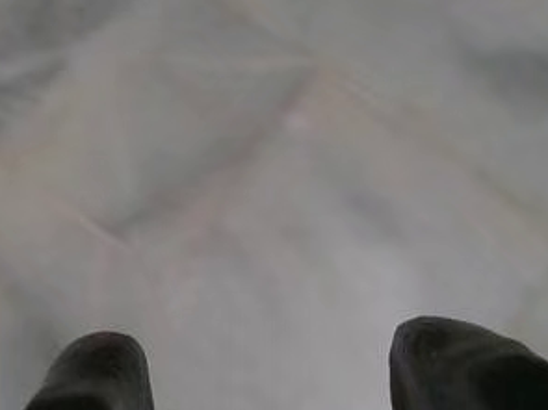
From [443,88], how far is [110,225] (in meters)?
0.34

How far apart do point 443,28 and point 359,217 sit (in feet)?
0.70

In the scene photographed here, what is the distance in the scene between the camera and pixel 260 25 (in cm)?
74.0

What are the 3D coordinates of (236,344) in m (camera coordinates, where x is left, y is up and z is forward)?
(0.033, -0.124, 0.654)

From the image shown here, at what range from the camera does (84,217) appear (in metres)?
0.68

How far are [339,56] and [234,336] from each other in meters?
0.28

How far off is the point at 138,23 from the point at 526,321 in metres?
0.45

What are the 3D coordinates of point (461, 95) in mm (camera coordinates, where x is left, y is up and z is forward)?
(-173, 100, 733)

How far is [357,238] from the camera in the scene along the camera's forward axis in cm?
68.3

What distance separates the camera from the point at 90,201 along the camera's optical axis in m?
0.68

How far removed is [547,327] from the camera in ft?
2.20

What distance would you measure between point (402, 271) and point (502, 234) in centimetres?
9.6

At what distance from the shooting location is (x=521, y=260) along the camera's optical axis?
0.68m

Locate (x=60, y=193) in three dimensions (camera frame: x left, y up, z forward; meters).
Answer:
(0.198, 0.009, 0.684)

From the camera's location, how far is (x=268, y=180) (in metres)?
0.69

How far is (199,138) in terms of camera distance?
2.305 ft

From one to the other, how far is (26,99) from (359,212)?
33.1 centimetres

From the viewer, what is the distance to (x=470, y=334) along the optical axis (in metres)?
0.10
